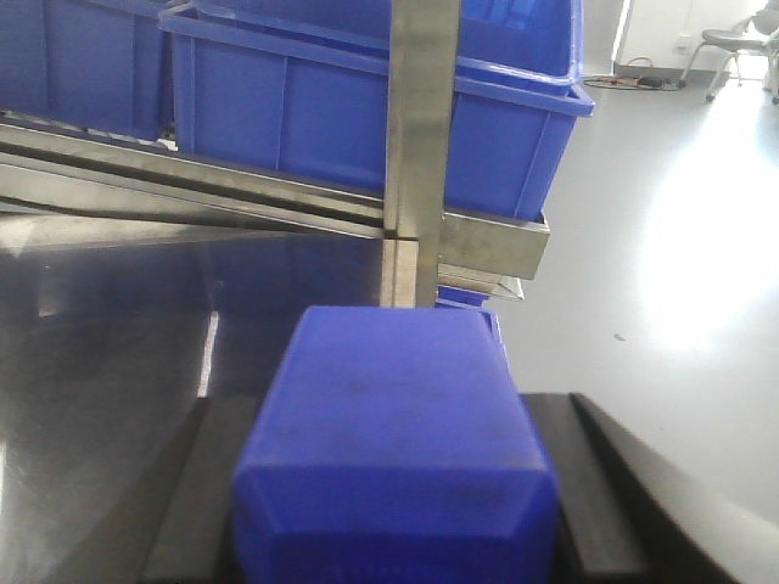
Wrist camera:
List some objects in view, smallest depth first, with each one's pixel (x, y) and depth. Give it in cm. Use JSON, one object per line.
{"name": "blue plastic bin", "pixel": [385, 445], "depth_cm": 7.6}
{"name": "blue plastic bin", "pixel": [255, 97], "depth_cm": 67.0}
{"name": "blue plastic bin", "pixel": [100, 65], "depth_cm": 71.4}

